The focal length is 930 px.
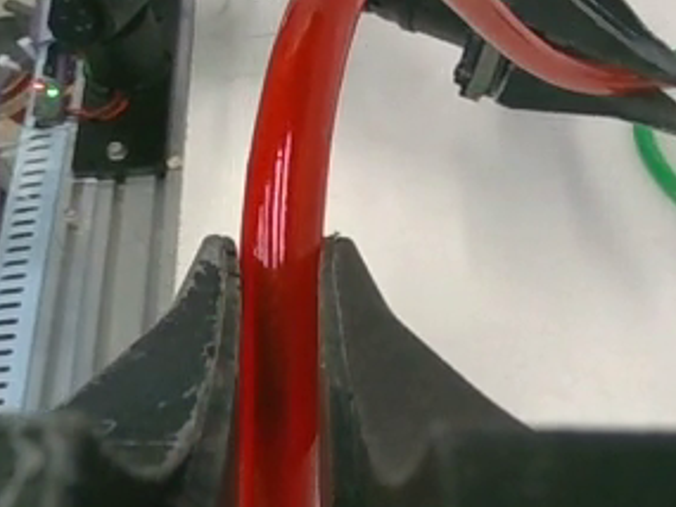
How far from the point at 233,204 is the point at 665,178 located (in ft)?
0.92

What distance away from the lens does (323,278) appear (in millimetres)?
126

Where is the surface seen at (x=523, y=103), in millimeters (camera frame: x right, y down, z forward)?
(85, -70, 424)

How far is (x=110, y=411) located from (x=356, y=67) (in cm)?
62.0

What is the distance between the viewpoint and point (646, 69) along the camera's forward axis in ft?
1.27

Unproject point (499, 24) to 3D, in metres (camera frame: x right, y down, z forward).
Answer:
(0.044, -0.062, 0.247)

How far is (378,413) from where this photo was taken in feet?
0.27

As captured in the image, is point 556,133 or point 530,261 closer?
point 530,261

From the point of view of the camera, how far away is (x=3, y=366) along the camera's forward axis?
581 millimetres

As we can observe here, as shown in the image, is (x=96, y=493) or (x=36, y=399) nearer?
(x=96, y=493)

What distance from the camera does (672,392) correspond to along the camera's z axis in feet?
1.74

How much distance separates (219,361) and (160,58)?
614 millimetres

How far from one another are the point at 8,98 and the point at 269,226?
64.4cm

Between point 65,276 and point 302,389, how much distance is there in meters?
0.51

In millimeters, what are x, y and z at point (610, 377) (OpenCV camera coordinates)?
(153, 69, 539)

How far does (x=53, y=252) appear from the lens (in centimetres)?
62.3

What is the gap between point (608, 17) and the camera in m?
0.39

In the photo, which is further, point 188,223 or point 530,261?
point 188,223

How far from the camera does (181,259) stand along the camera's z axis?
60.6 centimetres

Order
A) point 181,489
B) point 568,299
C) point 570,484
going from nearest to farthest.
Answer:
point 570,484
point 181,489
point 568,299

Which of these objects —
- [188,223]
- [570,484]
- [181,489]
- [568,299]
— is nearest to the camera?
[570,484]

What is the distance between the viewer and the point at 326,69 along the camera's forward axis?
0.456ft

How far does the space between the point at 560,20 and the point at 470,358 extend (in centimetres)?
23.0
